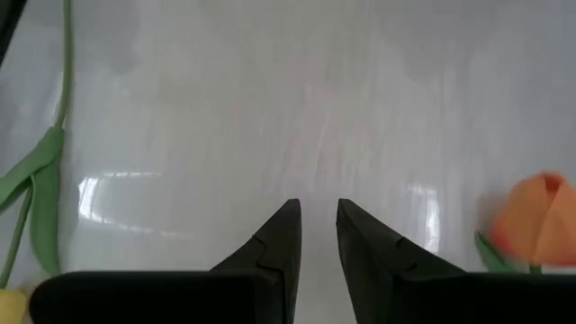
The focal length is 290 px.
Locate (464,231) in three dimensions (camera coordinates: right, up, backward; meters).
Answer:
(0.097, -0.039, -0.161)

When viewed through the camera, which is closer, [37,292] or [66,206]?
[37,292]

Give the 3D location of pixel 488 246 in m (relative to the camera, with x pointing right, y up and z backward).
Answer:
(0.105, -0.045, -0.154)

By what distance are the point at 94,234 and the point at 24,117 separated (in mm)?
139

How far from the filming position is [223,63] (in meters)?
0.23

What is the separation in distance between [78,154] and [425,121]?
0.863 ft

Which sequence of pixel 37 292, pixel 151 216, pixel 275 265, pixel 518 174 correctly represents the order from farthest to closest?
pixel 151 216, pixel 518 174, pixel 275 265, pixel 37 292

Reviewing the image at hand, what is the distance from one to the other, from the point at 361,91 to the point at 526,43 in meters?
0.11

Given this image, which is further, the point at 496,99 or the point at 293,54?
the point at 293,54

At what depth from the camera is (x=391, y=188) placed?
0.18 m

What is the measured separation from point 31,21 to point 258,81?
259 mm

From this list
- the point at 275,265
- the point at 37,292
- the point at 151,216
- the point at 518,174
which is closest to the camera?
the point at 37,292

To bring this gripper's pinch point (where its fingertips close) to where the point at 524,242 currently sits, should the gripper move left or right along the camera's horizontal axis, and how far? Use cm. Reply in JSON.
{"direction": "right", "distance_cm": 9.7}

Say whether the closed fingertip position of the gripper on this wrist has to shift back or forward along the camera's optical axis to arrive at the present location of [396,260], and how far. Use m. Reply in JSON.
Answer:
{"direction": "back", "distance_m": 0.045}

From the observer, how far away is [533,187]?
13.2 cm

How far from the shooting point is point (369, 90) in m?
0.20

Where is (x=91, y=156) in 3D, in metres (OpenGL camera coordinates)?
(-0.160, 0.005, -0.230)

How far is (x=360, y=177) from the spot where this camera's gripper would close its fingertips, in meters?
0.08

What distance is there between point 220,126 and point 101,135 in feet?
0.34

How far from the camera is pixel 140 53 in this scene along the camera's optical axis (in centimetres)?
24.9

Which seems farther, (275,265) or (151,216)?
(151,216)

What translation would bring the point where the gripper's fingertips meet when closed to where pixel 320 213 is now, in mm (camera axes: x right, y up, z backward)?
(8, -13, -72)

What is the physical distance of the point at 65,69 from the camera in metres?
0.26

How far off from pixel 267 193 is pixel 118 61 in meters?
0.18

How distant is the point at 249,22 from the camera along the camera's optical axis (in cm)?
23.4

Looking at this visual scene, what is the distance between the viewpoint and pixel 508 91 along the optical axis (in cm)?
17.6

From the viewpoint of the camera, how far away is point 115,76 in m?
0.25
